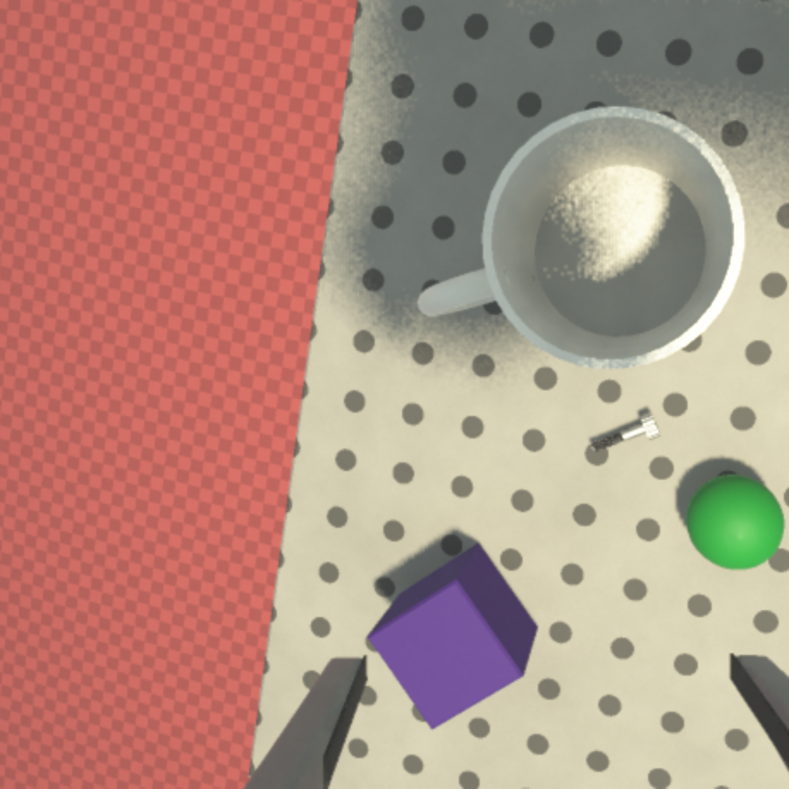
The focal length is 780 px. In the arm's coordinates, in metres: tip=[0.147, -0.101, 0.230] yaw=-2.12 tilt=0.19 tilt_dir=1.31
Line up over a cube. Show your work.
Cube: at (456, 636)
Where the gripper would land: (602, 440)
Gap right in the image ≈ -0.058 m
Gap up in the image ≈ -0.078 m
Image right, in the arm's axes = (cos(yaw), sin(yaw)) = (cos(-2.12), sin(-2.12)) = (-0.522, -0.853)
Image up, in the arm's axes = (-sin(yaw), cos(yaw)) = (0.853, -0.522)
Move = gap right × image right + gap up × image up = -0.058 × (-0.522, -0.853) + (-0.078) × (0.853, -0.522) = (-0.036, 0.090) m
Target = tip + move = (0.147, -0.101) + (-0.036, 0.090) = (0.111, -0.011) m
Length of the move = √((-0.036)² + 0.090²) = 0.097 m
Lined up to begin with (within 0.02 m)? 0.097 ≥ 0.02, so no
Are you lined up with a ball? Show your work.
Ball: at (734, 521)
Where the gripper would land: (602, 440)
Gap right in the image ≈ 0.055 m
Gap up in the image ≈ -0.025 m
Image right, in the arm's axes = (cos(yaw), sin(yaw)) = (cos(-2.12), sin(-2.12)) = (-0.522, -0.853)
Image up, in the arm's axes = (-sin(yaw), cos(yaw)) = (0.853, -0.522)
Move = gap right × image right + gap up × image up = 0.055 × (-0.522, -0.853) + (-0.025) × (0.853, -0.522) = (-0.050, -0.034) m
Target = tip + move = (0.147, -0.101) + (-0.050, -0.034) = (0.097, -0.135) m
Length of the move = √((-0.050)² + (-0.034)²) = 0.060 m
Lined up (within 0.02 m)? 0.060 ≥ 0.02, so no
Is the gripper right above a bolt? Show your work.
Bolt: at (629, 434)
Where the gripper would land: (602, 440)
Gap right in the image ≈ 0.013 m
Gap up in the image ≈ 0.004 m
Image right, in the arm's axes = (cos(yaw), sin(yaw)) = (cos(-2.12), sin(-2.12)) = (-0.522, -0.853)
Image up, in the arm's axes = (-sin(yaw), cos(yaw)) = (0.853, -0.522)
Move = gap right × image right + gap up × image up = 0.013 × (-0.522, -0.853) + 0.004 × (0.853, -0.522) = (-0.003, -0.013) m
Target = tip + move = (0.147, -0.101) + (-0.003, -0.013) = (0.144, -0.114) m
Length of the move = √((-0.003)² + (-0.013)²) = 0.013 m
Lined up (within 0.02 m)? 0.013 < 0.02, so yes
